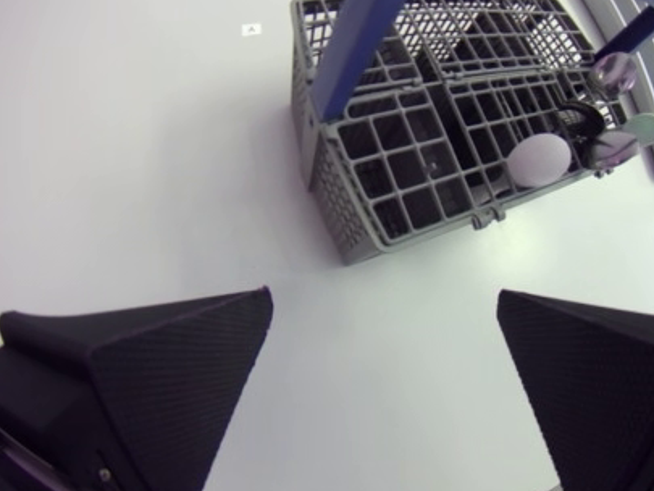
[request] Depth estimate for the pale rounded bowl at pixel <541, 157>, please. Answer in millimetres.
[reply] approximately 147 millimetres
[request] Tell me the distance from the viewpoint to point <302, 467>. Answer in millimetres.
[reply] approximately 247 millimetres
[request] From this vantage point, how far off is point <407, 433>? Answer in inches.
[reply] approximately 10.2 inches
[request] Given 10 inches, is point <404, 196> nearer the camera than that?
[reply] yes
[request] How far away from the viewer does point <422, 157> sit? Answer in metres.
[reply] approximately 0.165 metres
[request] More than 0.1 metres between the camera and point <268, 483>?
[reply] yes
